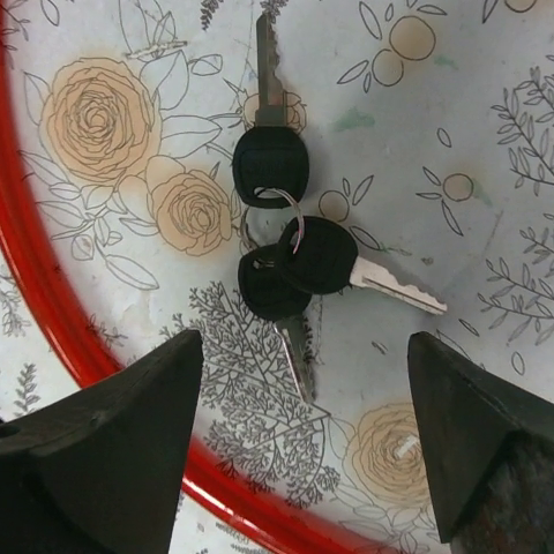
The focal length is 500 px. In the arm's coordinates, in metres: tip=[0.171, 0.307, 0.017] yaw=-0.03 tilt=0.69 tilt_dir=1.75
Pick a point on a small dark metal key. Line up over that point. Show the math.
Small dark metal key: pixel (276, 302)
Going straight down, the gripper lands at: (311, 331)
Offset right in the picture ≈ -0.009 m
Offset up in the picture ≈ 0.011 m
Picture right, in the arm's axes = (cos(yaw), sin(yaw)) = (cos(-0.03), sin(-0.03)) = (1.000, -0.030)
Picture up, in the arm's axes = (-sin(yaw), cos(yaw)) = (0.030, 1.000)
Move = offset right × picture right + offset up × picture up = -0.009 × (1.000, -0.030) + 0.011 × (0.030, 1.000) = (-0.009, 0.011) m
New position = tip + move = (0.171, 0.307) + (-0.009, 0.011) = (0.162, 0.318) m
Length of the move = √((-0.009)² + 0.011²) = 0.014 m
Lined up to begin with (within 0.02 m)? 0.014 < 0.02, so yes
